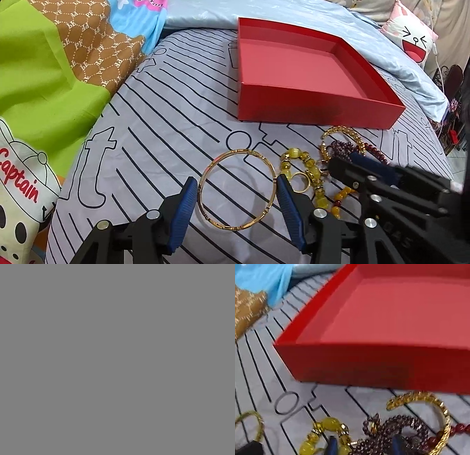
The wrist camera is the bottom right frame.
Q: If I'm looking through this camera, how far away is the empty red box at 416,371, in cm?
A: It's about 14.9 cm away.
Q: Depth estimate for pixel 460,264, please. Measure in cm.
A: 28.1 cm.
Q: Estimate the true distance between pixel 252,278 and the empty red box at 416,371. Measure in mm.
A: The distance is about 424 mm.
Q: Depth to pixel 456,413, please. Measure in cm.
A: Its depth is about 14.4 cm.
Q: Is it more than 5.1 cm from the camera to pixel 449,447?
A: yes
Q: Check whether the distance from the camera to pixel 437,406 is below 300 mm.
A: yes
